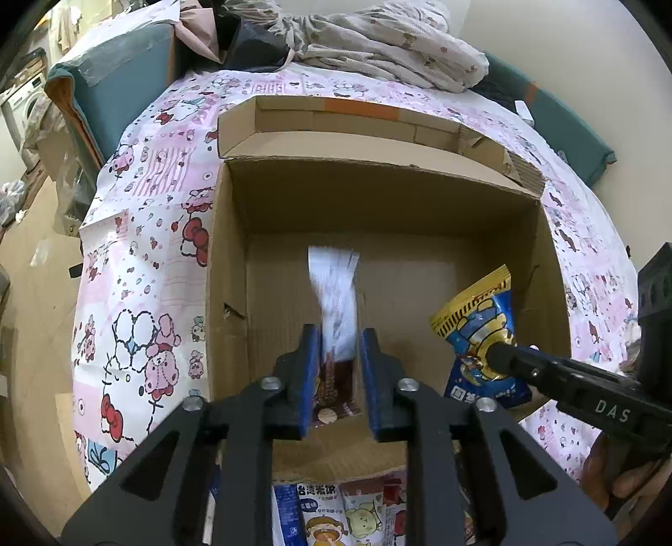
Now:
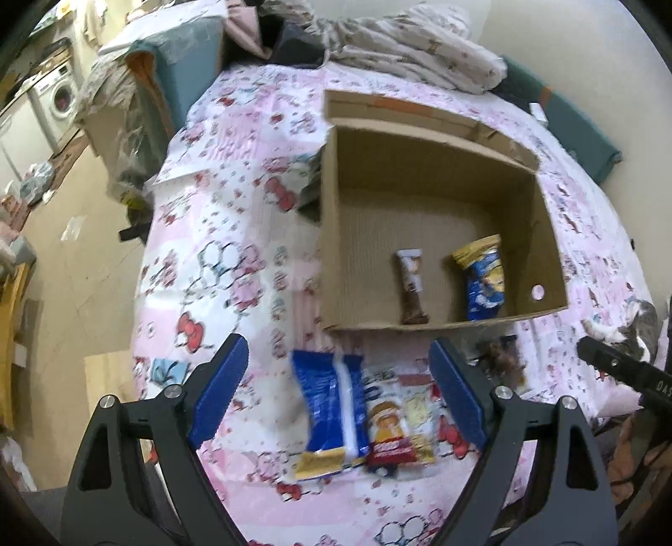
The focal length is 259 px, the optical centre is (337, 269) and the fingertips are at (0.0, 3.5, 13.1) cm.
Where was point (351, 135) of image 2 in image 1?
[260, 168]
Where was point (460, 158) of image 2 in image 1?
[434, 184]
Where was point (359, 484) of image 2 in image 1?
out of view
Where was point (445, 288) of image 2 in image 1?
[415, 369]
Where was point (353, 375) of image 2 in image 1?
[283, 487]
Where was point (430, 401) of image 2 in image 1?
[382, 508]
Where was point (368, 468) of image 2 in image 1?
out of view
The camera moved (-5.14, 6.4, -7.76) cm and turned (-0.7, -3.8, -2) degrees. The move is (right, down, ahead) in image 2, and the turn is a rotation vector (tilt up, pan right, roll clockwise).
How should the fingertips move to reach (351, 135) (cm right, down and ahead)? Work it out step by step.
In image 1: (260, 168)
Lens distortion: too large to triangulate
Estimated depth ≈ 22.4 cm
Right of the camera ≈ 1.3 cm
Down from the camera ≈ -12.8 cm
From the fingertips = (right, down, depth) - fingertips = (1.3, -12.8, 22.4) - (0.0, 3.5, 13.1) = (1.3, -16.3, 9.3) cm
Is that point where the fingertips would close? no
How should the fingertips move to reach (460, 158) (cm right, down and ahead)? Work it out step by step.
In image 1: (434, 184)
Lens distortion: too large to triangulate
Estimated depth ≈ 25.0 cm
Right of the camera ≈ 13.9 cm
Down from the camera ≈ -12.5 cm
From the fingertips = (right, down, depth) - fingertips = (13.9, -12.5, 25.0) - (0.0, 3.5, 13.1) = (13.9, -16.0, 11.9) cm
Is that point where the fingertips would close? no
